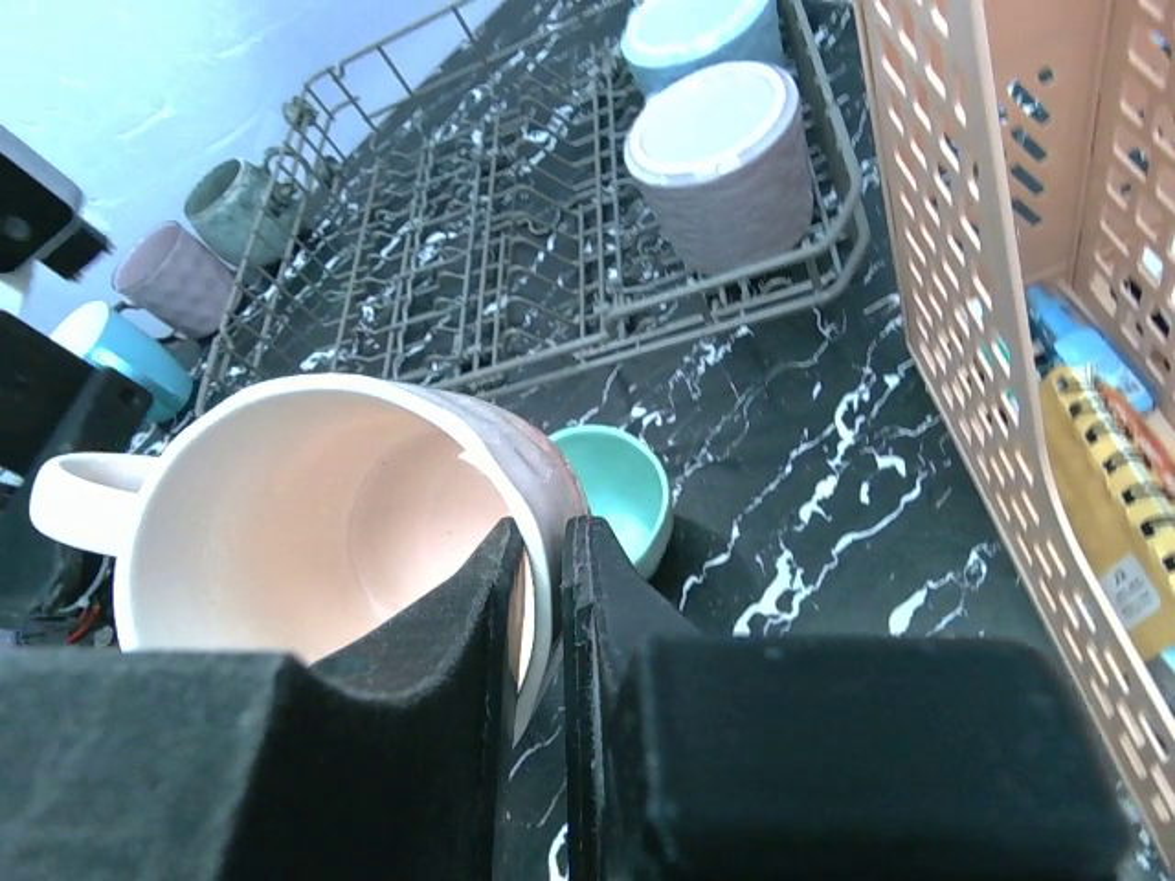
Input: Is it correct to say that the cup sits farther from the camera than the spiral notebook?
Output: Yes
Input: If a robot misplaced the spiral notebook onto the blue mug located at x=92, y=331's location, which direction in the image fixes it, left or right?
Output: Right
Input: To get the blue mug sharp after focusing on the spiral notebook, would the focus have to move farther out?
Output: Yes
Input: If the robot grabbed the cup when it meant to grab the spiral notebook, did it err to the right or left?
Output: Left
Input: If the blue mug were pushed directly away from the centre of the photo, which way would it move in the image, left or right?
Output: Left
